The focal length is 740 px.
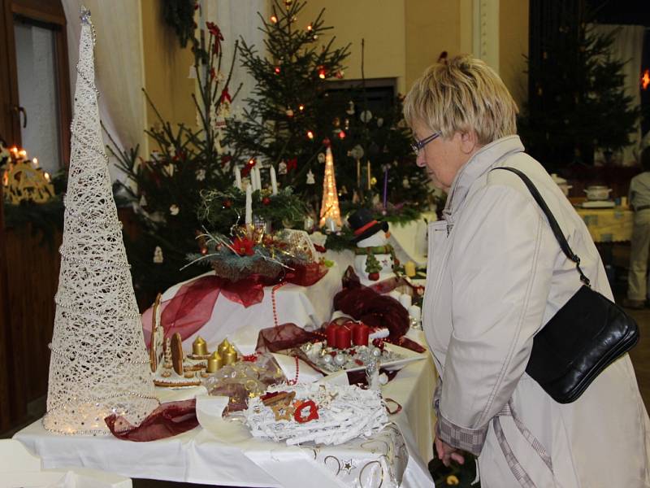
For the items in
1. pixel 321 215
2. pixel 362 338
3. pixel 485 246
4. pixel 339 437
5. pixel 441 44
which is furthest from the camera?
pixel 441 44

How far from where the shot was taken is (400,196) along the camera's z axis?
6.75 meters

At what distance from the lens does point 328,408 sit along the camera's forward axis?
71.1 inches

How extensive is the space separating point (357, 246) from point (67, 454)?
6.84 feet

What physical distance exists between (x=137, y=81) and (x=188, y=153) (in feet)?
2.47

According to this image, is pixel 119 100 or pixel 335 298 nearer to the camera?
pixel 335 298

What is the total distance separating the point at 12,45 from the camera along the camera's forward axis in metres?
4.61

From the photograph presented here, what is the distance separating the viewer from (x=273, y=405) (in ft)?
6.10

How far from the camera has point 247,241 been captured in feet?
9.26

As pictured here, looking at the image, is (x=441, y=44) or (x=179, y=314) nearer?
(x=179, y=314)

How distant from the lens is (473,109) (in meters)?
1.53

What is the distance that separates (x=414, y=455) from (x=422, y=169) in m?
5.37

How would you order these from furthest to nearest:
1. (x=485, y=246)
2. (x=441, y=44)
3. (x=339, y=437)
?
(x=441, y=44) → (x=339, y=437) → (x=485, y=246)

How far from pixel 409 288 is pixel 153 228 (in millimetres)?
1868

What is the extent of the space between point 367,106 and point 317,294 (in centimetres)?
520

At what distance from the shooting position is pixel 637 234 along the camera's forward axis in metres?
7.15

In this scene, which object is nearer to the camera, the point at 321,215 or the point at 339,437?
the point at 339,437

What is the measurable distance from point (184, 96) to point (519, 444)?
17.7 ft

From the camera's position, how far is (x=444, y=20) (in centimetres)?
877

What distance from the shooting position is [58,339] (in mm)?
1811

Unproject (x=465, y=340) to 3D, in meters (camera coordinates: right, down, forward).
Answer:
(0.26, 0.18, 1.39)

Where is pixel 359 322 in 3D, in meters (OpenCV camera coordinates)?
(0.12, 0.28, 2.62)

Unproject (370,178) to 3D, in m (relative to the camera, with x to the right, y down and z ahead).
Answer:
(0.37, -0.53, 6.04)
